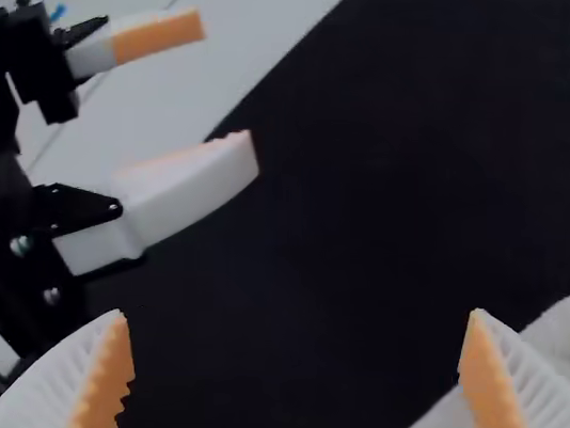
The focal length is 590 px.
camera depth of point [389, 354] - 9.0 inches
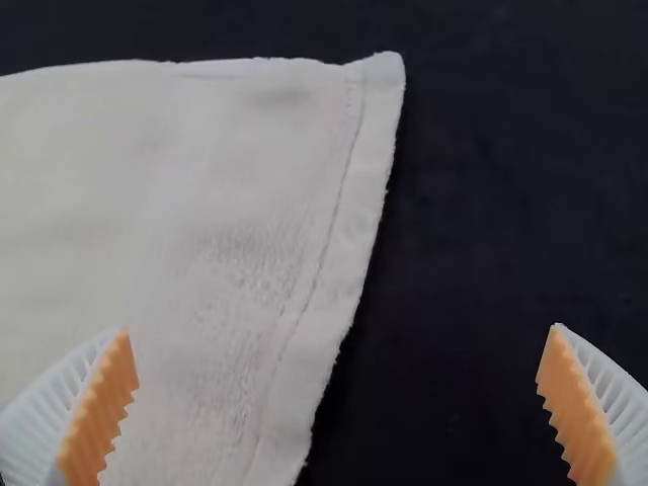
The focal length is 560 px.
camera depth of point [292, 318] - 6.2 inches
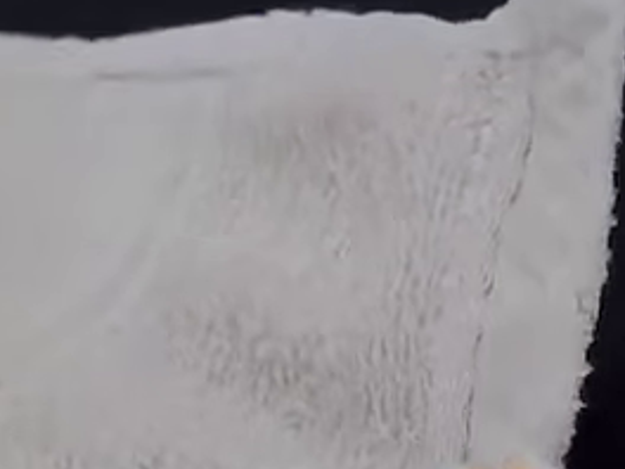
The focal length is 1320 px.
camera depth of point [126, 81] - 9.3 inches
